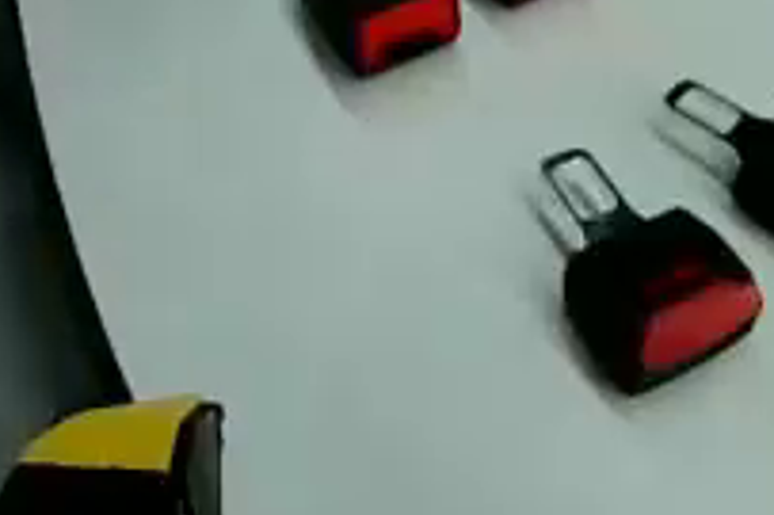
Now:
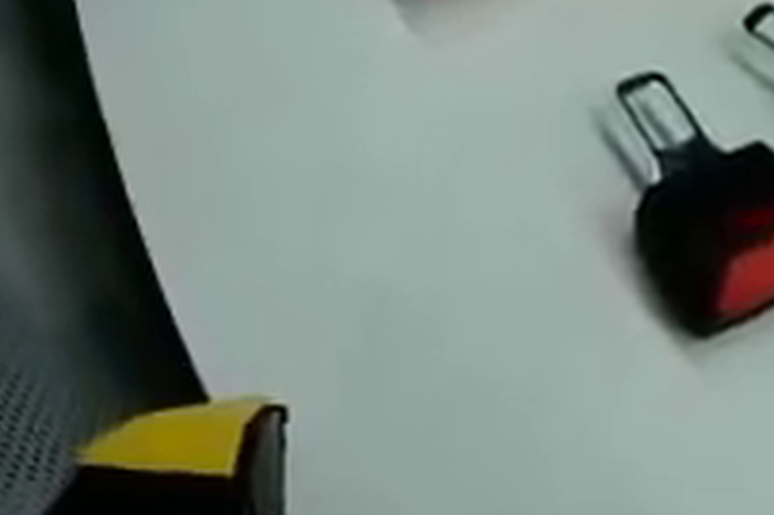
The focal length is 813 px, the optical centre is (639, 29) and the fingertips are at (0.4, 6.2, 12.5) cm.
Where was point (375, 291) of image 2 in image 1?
[318, 358]
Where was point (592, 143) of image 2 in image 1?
[521, 216]
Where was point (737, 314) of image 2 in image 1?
[664, 372]
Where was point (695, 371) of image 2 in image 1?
[625, 428]
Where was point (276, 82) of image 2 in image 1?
[223, 168]
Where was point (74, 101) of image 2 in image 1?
[35, 193]
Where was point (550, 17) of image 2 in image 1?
[482, 102]
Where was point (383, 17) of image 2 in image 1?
[322, 106]
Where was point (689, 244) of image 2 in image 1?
[614, 308]
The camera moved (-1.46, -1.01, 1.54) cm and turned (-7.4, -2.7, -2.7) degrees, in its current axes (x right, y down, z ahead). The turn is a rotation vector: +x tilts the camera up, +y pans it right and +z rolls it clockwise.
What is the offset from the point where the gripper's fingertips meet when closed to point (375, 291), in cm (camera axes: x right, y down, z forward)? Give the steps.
Same point in image 1: (318, 358)
Lens distortion: too large to triangulate
Depth ≈ 22.7 cm
Right of the camera ≈ -8.0 cm
Down from the camera ≈ 7.9 cm
From the fingertips = (right, down, depth) − fingertips = (-8.0, 7.9, 22.7) − (0.4, 6.2, 12.5) = (-8.4, 1.7, 10.2) cm
Is that point where the fingertips would close? no
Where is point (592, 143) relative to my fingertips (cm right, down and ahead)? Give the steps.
Same point in image 1: (521, 216)
Lens distortion: too large to triangulate
Depth ≈ 27.6 cm
Right of the camera = (x − centre x) × depth / focal length = (592 − 639) × 27.6 / 813 = -1.6 cm
Down from the camera = (y − centre y) × depth / focal length = (143 − 29) × 27.6 / 813 = 3.9 cm
From the fingertips = (right, down, depth) − fingertips = (-1.6, 3.9, 27.6) − (0.4, 6.2, 12.5) = (-2.0, -2.3, 15.1) cm
Is that point where the fingertips would close? no
